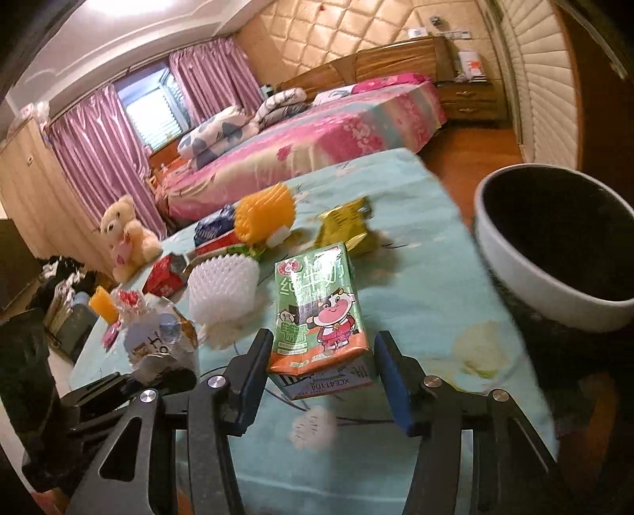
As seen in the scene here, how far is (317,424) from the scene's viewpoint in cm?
13.0

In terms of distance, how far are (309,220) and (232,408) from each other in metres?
0.270

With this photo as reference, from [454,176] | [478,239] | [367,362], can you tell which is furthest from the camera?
[454,176]

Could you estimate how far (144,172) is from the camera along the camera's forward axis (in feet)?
6.035

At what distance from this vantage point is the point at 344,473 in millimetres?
102

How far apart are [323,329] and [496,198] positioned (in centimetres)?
20.7

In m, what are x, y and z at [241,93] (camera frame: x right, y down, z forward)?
(-1.002, -2.236, 2.310)

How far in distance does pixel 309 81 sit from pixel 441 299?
9.469ft

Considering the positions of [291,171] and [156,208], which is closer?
[291,171]

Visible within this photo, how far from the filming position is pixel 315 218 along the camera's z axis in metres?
0.308

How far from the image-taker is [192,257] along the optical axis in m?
0.314

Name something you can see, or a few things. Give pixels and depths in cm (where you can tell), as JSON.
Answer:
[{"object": "bin", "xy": [555, 254]}, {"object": "green milk carton", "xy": [317, 313], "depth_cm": 10.9}]

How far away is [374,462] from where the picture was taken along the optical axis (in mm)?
101

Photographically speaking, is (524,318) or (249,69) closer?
(524,318)

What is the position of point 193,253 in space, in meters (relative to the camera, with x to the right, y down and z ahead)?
(-0.182, -0.030, 0.314)

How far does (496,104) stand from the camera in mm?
1204

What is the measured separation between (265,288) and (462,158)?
1503 millimetres

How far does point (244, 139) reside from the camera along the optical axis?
1507 mm
